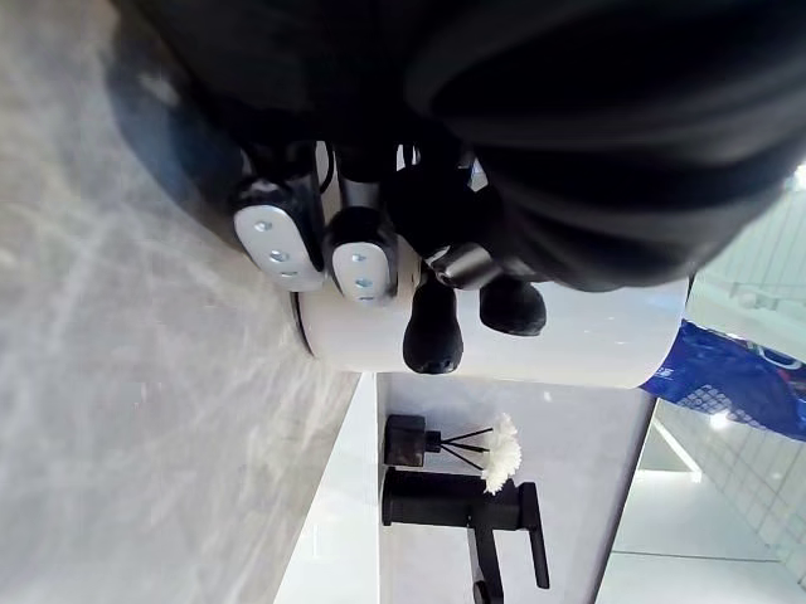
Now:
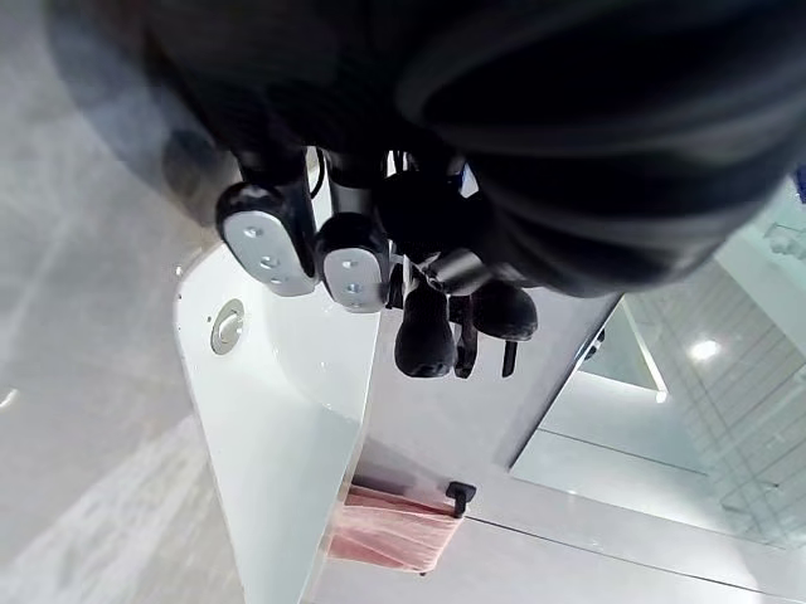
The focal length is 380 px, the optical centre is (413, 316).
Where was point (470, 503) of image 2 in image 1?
out of view
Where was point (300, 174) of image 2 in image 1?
on the gripper
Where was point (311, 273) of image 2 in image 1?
on the gripper
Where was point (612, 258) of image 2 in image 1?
on the gripper
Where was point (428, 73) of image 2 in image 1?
on the gripper
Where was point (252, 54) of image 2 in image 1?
on the gripper
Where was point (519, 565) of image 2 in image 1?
out of view
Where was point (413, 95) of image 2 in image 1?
on the gripper
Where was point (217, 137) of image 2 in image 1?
on the gripper
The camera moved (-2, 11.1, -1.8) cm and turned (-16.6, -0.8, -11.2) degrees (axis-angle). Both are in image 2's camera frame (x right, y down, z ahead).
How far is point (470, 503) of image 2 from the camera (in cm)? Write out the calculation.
Same point in image 1: out of view, so can't triangulate
Estimated depth ~ 90.7 cm
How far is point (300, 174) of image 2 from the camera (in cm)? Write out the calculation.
Same point in image 1: it moves with the camera, so can't triangulate
Estimated depth ~ 8.8 cm
